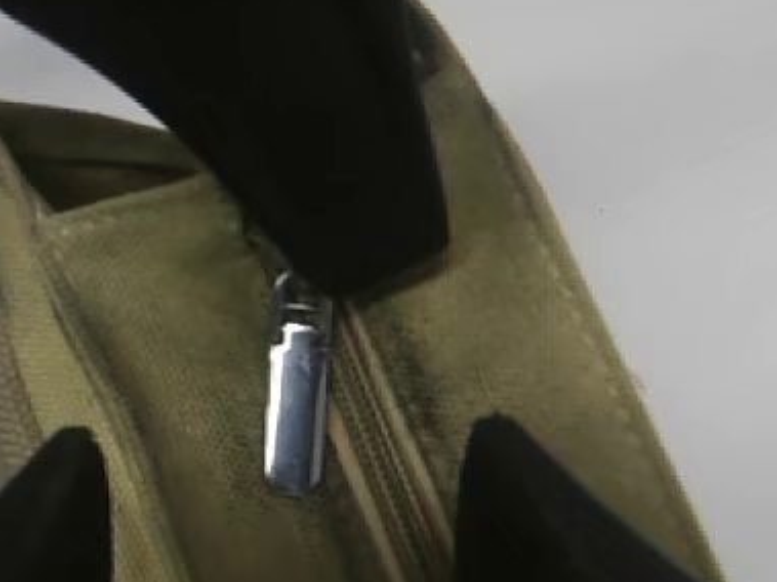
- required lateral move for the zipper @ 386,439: Right
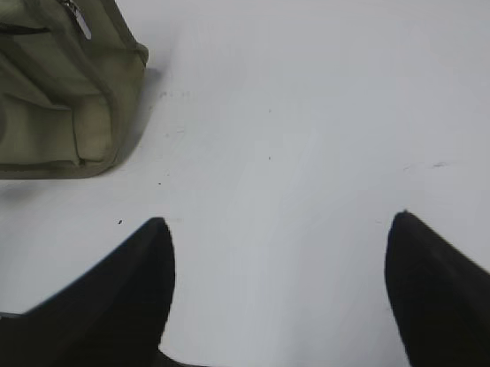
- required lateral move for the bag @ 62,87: Left
